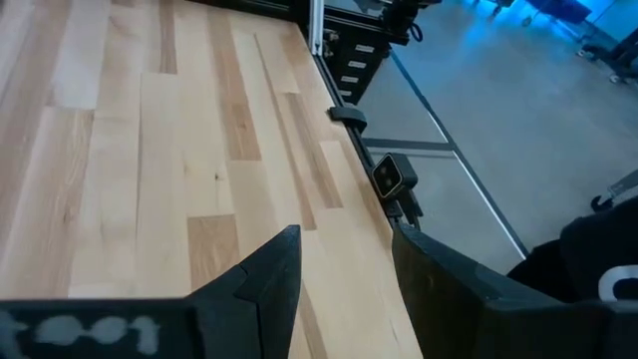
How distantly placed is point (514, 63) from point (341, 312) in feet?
14.26

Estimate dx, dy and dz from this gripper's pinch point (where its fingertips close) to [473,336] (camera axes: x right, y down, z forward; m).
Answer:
(0.019, 0.010, -0.049)

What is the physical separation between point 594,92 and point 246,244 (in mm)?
5242

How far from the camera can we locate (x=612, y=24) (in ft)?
13.37

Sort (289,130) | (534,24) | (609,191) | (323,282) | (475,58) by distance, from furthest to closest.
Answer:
1. (534,24)
2. (475,58)
3. (609,191)
4. (289,130)
5. (323,282)

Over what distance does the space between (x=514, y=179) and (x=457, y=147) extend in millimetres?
460

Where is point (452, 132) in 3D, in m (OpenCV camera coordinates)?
(0.929, -0.357, 2.283)

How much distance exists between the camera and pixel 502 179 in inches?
84.26

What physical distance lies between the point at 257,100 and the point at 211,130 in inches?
3.72

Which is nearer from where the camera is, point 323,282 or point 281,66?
point 323,282

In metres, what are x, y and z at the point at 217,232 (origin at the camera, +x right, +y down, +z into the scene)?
(-0.101, 0.050, 0.317)

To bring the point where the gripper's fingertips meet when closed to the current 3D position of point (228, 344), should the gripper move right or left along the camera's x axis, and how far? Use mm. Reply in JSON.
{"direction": "left", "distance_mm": 23}

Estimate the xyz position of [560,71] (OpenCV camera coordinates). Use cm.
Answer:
(309.2, -143.4, 411.6)

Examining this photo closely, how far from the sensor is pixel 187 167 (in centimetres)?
35.2

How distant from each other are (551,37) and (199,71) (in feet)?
18.30

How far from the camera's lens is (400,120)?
2146 millimetres

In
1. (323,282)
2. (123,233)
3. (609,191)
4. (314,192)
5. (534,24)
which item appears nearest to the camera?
(123,233)

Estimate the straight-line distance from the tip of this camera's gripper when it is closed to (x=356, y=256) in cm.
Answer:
25.7

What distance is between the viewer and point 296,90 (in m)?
0.51

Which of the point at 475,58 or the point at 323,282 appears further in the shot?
the point at 475,58

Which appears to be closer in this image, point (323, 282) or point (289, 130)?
point (323, 282)

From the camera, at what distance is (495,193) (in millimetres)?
2007

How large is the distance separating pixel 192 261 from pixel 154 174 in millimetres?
107

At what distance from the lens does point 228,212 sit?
335 millimetres

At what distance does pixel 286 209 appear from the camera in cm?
36.3

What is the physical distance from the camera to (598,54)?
4219 mm

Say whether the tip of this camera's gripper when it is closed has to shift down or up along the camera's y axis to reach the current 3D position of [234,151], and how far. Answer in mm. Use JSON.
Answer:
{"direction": "up", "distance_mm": 57}
